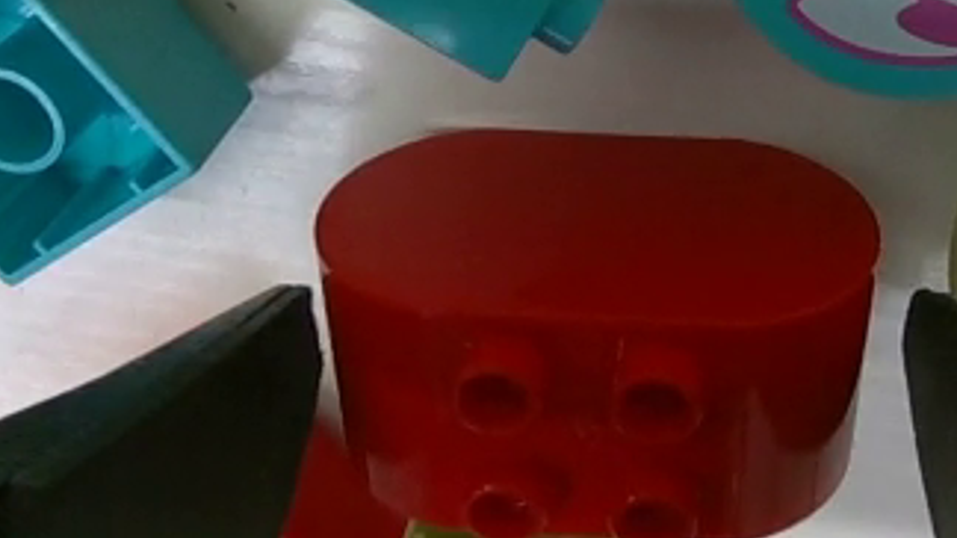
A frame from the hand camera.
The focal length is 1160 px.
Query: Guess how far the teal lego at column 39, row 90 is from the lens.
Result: 0.124 m.
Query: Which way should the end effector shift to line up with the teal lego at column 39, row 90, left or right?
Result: Left.
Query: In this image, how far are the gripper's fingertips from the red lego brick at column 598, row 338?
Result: 0.035 m.
